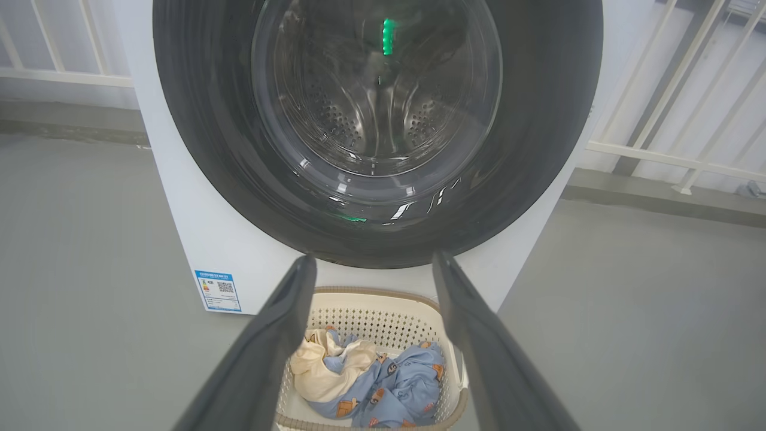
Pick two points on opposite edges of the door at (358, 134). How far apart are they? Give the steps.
Real span ≈ 46.9 cm
Edge pixels: (179, 134), (579, 134)
Span in the image = 579 - 179 = 400 px
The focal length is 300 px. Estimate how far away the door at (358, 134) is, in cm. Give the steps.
Depth = focal length · real span / span in the image = 300 · 46.9 / 400 = 35.2 cm
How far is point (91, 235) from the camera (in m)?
0.727
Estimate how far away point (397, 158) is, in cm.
44.1
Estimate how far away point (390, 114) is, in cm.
40.7
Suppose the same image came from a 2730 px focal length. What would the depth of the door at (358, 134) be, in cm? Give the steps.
Depth = focal length · real span / span in the image = 2730 · 46.9 / 400 = 320.1 cm
